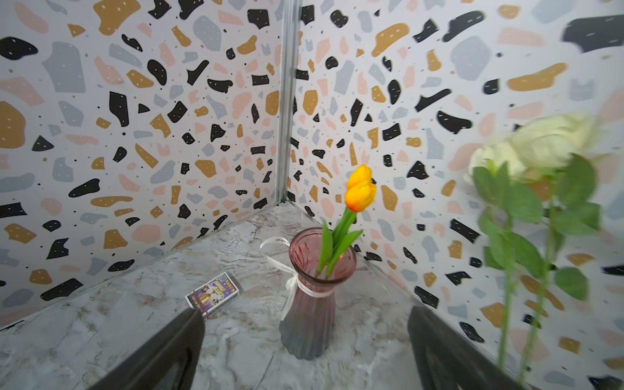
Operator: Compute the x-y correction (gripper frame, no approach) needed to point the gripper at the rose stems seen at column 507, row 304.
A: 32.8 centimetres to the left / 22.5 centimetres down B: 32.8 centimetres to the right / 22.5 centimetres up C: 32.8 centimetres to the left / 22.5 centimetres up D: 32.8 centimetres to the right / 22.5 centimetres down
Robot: D
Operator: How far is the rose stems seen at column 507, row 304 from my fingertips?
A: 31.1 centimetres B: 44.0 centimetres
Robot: B
